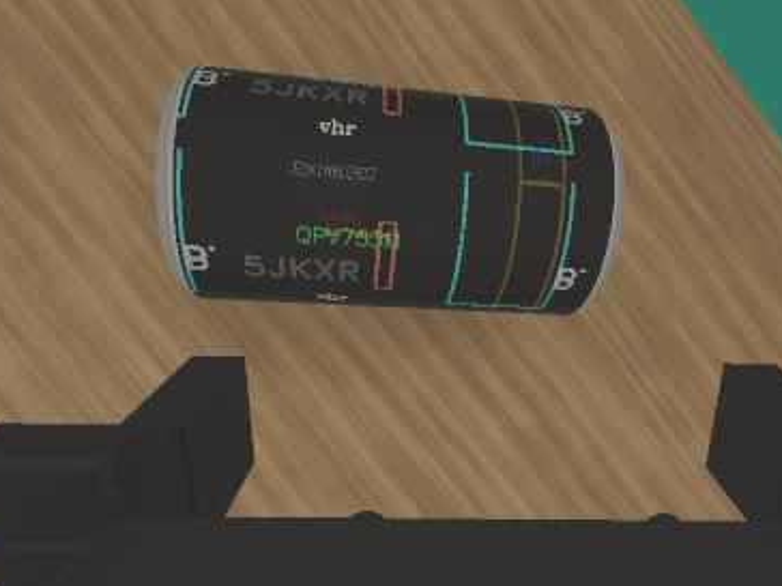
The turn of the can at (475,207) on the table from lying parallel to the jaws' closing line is 1°.
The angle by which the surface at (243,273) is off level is 58°.
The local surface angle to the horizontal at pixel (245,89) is 36°.
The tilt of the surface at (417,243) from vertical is 56°.
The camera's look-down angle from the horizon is 83°.
